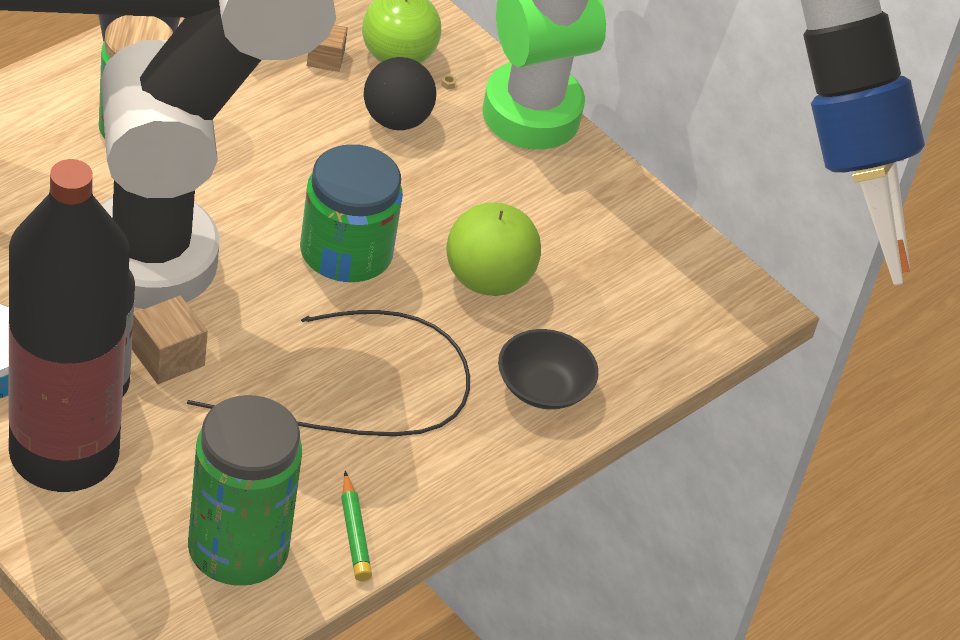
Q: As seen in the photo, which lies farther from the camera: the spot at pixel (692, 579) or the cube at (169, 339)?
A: the spot at pixel (692, 579)
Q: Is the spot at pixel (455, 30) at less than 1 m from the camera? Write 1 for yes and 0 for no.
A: 0
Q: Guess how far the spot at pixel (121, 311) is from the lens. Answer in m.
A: 1.90 m
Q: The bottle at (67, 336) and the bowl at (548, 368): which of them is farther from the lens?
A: the bowl
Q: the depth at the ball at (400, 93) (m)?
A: 2.30 m
